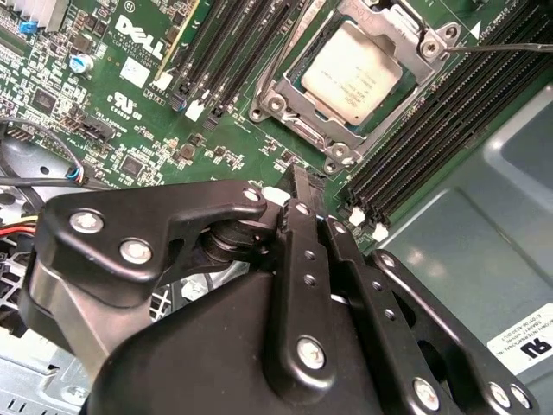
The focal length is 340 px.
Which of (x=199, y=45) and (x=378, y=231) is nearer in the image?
(x=199, y=45)

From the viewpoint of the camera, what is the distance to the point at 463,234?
0.601ft

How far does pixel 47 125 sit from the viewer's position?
0.201m

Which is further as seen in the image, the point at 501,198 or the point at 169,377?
the point at 501,198

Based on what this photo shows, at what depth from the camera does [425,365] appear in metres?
0.074

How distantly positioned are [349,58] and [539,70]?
0.345 ft

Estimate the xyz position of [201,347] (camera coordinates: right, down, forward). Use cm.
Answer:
(-1.3, 2.6, 6.2)

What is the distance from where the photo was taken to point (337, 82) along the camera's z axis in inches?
7.07

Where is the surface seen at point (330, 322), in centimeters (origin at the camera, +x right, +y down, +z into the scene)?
(1.2, 2.5, 7.4)

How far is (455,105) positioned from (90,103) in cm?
20.8

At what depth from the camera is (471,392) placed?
8.1 centimetres

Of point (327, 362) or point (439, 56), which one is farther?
point (439, 56)

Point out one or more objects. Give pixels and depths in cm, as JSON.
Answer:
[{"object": "silvery square cpu", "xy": [351, 72], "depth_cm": 17.7}, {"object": "motherboard", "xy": [232, 146], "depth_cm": 20.7}]

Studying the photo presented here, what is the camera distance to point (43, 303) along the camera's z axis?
7.3cm

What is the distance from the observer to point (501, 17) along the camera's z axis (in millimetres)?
171

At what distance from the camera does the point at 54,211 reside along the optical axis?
0.225 feet

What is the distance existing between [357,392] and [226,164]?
16.5 centimetres

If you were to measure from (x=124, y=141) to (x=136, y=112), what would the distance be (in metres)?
0.020
